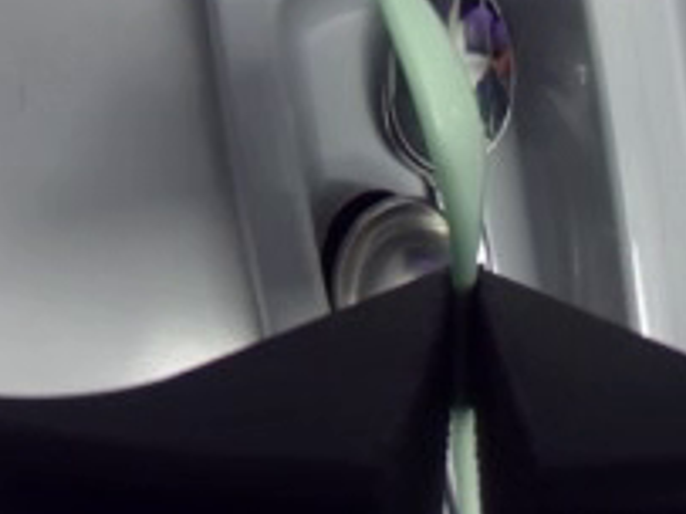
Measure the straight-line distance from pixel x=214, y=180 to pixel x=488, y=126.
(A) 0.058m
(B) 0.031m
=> (A) 0.058m
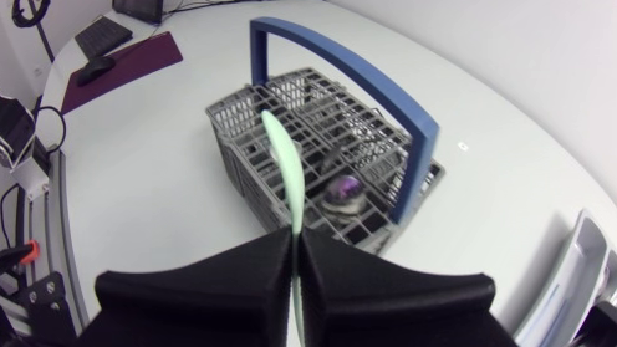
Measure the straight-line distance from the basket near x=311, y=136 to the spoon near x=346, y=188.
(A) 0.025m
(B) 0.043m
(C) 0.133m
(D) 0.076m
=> (D) 0.076m
